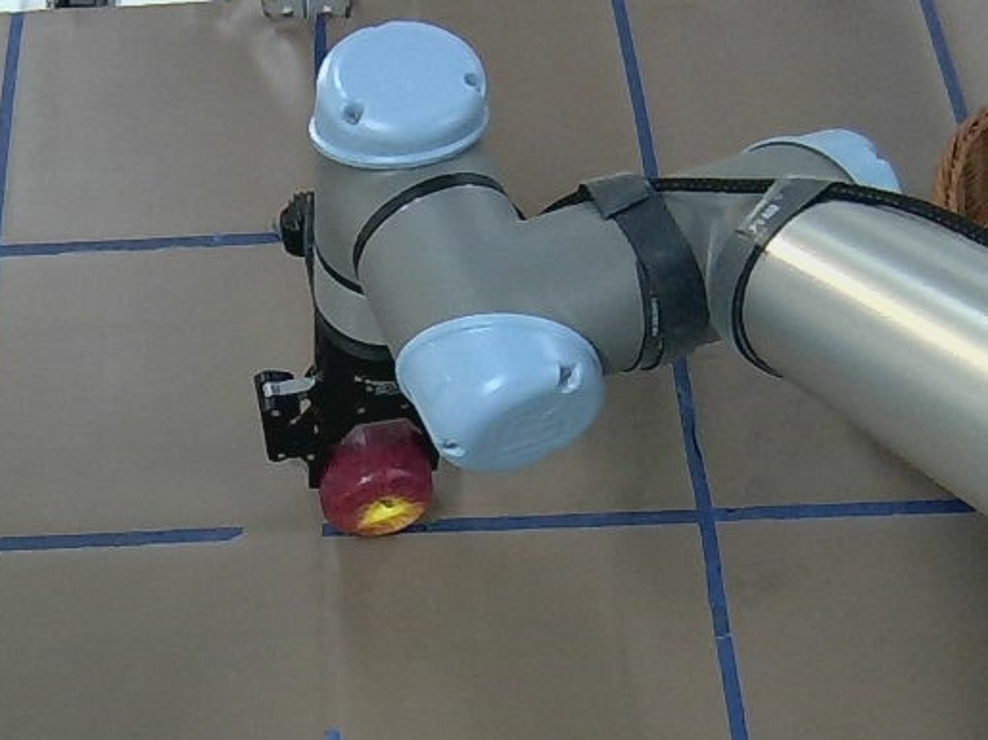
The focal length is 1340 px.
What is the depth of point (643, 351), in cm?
56.6
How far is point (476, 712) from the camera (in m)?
0.830
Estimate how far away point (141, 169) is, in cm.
102.1
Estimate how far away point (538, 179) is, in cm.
99.0
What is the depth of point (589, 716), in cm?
82.7
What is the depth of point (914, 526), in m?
0.863
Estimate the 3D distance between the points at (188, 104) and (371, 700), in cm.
50.2
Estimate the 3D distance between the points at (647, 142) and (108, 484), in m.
0.475
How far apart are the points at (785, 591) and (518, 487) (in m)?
0.181
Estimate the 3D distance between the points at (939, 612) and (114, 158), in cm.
66.7
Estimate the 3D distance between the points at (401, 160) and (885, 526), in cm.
47.0
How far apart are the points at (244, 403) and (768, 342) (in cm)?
46.1
